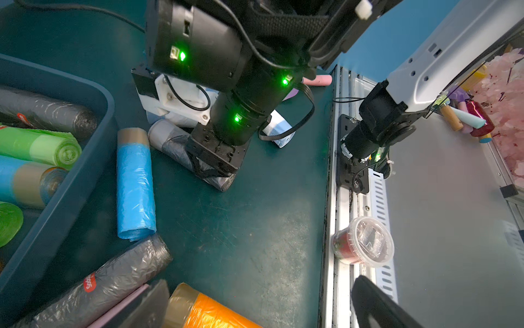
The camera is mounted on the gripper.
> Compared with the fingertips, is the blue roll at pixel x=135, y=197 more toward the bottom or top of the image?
Top.
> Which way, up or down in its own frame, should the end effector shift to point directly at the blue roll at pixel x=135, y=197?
Down.
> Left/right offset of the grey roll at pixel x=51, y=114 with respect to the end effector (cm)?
Left by 27.6 centimetres.
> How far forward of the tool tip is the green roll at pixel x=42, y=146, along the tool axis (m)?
0.155 metres.
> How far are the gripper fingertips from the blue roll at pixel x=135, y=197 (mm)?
211 millimetres.
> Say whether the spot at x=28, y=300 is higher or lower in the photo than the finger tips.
Lower.
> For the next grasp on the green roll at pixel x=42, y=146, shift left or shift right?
Left.
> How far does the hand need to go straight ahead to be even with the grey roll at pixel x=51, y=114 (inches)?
7.6 inches.
